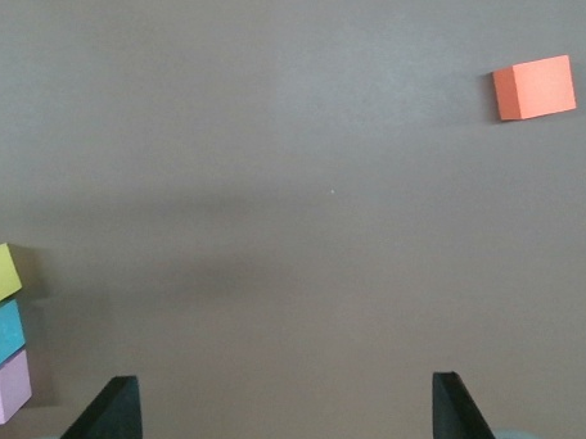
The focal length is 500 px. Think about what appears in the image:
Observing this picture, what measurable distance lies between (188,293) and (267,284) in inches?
3.89

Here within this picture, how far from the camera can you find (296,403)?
2.117ft

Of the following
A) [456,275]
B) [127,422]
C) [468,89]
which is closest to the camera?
[127,422]

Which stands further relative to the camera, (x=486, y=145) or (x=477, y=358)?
(x=477, y=358)

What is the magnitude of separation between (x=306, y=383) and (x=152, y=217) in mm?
283

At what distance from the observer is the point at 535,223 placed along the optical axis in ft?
1.957

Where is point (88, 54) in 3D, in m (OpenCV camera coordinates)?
(-0.237, -0.191, 0.578)

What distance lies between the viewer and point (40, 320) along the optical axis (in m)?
0.637

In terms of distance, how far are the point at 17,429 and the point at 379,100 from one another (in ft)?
2.024

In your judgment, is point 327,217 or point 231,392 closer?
point 327,217

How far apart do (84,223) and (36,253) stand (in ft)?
0.230

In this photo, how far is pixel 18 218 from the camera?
0.615 metres

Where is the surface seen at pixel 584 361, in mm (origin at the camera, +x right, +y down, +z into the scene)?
(376, 184, 626)

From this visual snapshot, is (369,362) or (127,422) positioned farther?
(369,362)

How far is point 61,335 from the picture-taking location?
2.098ft

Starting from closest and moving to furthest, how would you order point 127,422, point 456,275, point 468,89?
point 127,422
point 468,89
point 456,275

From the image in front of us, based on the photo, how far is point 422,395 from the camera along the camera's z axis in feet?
2.096

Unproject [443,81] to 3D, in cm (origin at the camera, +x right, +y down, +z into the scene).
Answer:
(17.9, -16.3, 57.1)

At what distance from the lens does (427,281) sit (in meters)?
0.613

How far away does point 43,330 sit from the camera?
2.097 feet

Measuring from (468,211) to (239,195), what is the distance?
0.278 m

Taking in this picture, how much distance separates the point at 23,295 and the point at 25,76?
0.266 metres

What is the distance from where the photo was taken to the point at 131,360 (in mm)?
642
